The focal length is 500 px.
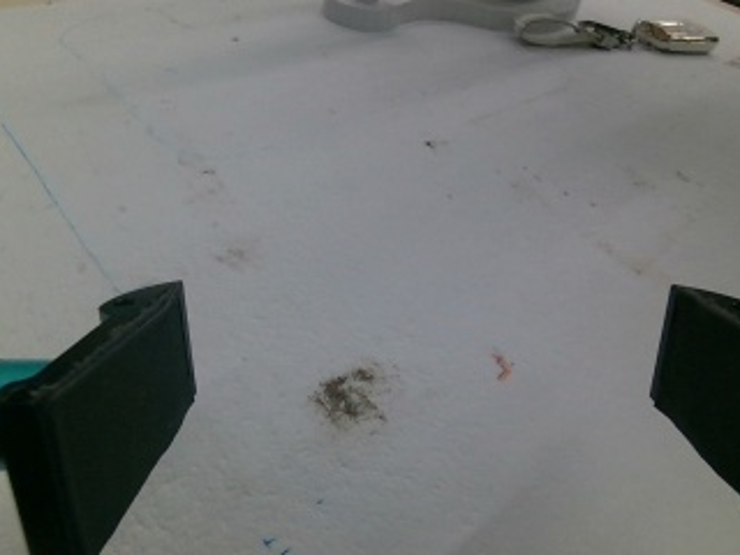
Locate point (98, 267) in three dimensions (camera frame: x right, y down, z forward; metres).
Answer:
(-0.100, -0.004, 0.185)

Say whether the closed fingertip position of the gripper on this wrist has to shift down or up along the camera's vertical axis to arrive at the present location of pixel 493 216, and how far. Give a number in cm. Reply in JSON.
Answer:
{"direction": "up", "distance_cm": 3.6}

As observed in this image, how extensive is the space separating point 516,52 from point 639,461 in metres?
0.31

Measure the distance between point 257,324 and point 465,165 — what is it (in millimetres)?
144

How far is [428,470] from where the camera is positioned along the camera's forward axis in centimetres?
15.0

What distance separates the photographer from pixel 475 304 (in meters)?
0.20

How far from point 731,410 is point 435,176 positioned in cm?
18.7

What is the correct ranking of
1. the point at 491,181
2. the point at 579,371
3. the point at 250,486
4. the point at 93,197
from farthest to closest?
the point at 491,181
the point at 93,197
the point at 579,371
the point at 250,486

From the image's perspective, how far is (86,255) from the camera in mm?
188

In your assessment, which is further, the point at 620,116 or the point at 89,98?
the point at 620,116

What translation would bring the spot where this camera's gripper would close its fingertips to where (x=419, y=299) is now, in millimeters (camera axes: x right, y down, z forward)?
(9, 1, 81)

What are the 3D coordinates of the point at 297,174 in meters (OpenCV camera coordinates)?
(-0.034, -0.049, 0.238)

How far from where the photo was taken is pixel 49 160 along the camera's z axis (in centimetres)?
22.1

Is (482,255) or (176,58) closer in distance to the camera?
(482,255)

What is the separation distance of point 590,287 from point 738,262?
0.09m

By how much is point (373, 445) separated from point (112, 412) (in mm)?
98

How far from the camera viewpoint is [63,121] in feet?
0.80

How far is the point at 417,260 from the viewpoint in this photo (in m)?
0.21

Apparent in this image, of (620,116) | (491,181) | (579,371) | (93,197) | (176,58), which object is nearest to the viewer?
(579,371)

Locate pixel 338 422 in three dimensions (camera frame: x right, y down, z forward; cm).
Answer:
(-1.0, 4.5, 15.6)

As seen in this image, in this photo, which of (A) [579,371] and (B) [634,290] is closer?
(A) [579,371]

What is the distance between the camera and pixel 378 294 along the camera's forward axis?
0.19m

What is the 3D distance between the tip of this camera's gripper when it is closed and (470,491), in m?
0.07

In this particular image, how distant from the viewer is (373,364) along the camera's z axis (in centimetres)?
17.2

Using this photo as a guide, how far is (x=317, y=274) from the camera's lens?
196 mm

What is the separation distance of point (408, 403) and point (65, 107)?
0.738ft

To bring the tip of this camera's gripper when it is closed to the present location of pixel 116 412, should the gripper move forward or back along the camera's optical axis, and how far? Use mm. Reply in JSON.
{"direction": "back", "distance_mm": 45}
